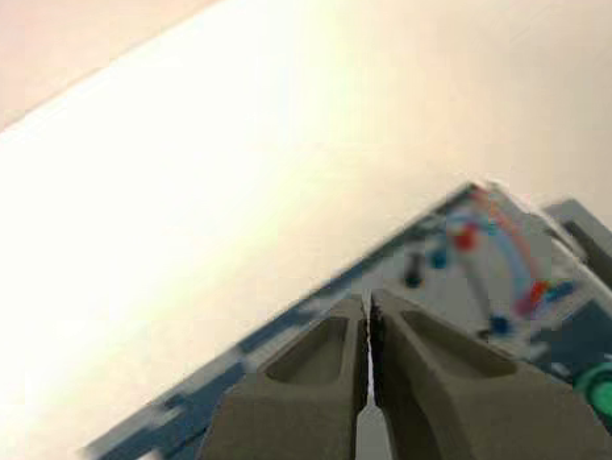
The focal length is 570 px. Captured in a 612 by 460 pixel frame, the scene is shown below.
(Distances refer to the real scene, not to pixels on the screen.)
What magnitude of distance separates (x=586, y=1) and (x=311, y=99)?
320 millimetres

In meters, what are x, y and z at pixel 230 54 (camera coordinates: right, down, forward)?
(-0.075, -0.176, 0.569)

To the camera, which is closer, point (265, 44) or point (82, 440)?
point (82, 440)

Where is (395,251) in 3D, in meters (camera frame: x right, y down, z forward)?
(0.059, 0.014, 0.371)

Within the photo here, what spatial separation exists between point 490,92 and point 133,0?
347 mm

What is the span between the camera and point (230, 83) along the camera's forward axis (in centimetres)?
55.2

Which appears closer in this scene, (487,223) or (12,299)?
(487,223)

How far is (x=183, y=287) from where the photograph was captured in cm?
45.8

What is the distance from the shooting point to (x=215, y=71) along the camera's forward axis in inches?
22.04

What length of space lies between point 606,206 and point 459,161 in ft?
0.422

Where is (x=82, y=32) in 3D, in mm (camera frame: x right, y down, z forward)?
(-202, -180, 518)

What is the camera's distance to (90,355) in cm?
43.7

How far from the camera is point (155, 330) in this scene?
444 millimetres

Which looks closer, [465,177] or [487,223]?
[487,223]

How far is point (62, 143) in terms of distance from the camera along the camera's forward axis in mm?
529

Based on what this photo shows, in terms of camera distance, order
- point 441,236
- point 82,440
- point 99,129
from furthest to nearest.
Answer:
point 99,129
point 82,440
point 441,236

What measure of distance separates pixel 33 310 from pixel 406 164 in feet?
1.080

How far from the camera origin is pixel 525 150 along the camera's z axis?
19.81 inches

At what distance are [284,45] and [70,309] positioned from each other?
0.320 metres

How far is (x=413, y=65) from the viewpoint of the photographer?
55.3cm

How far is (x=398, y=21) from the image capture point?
581 millimetres

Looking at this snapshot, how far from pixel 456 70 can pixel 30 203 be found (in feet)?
1.347

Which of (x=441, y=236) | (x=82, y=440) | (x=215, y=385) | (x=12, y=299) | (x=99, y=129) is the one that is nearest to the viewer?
(x=215, y=385)
